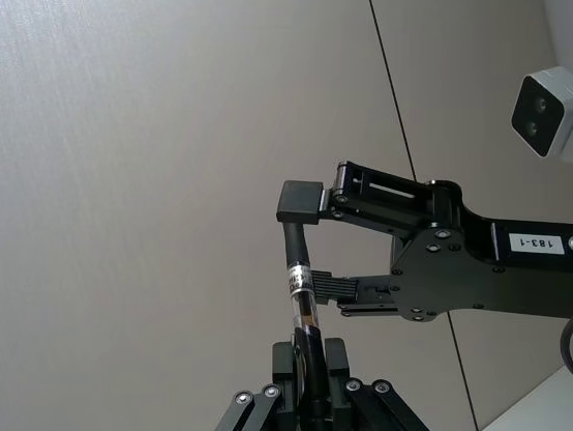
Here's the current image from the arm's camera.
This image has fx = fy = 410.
Q1. At which pixel can you see a pen, and how far away, in mm?
A1. x=302, y=322, 165 mm

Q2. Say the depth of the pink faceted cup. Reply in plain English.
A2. I don't see the pink faceted cup anywhere in the frame.

Q3. From this vantage point, how far off is the spot at pixel x=523, y=292? Reply in plain English.
A3. 192 mm, roughly.

